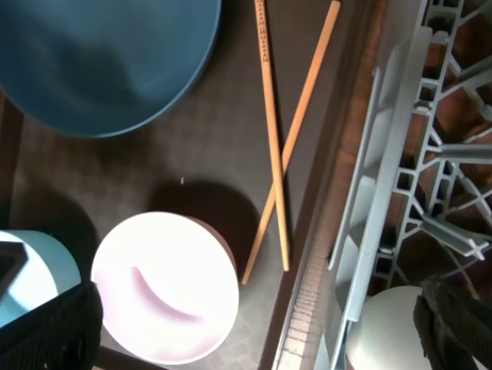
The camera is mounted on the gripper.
Compared with the black tray at pixel (x=66, y=185), the jaws are further to the right in the image.
The direction the dark blue plate at pixel (x=97, y=57) must move sideways to be horizontally centred in the image is right.
Looking at the image, the dark blue plate at pixel (x=97, y=57) is positioned relative to the black tray at pixel (x=66, y=185) in this vertical direction: up.
